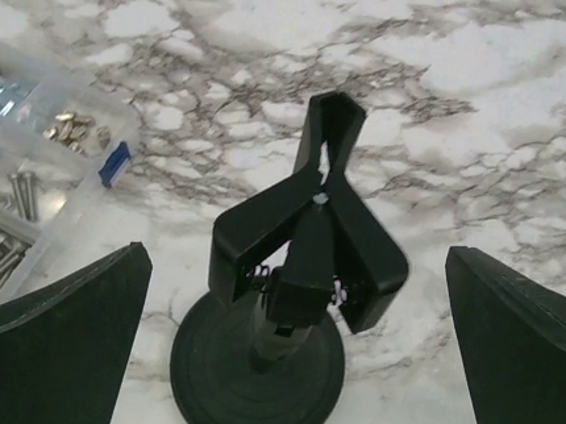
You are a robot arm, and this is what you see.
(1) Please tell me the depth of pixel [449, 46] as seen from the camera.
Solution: Approximately 0.457 m.
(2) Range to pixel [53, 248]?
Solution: Approximately 0.350 m.
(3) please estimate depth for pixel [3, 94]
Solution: Approximately 0.383 m.
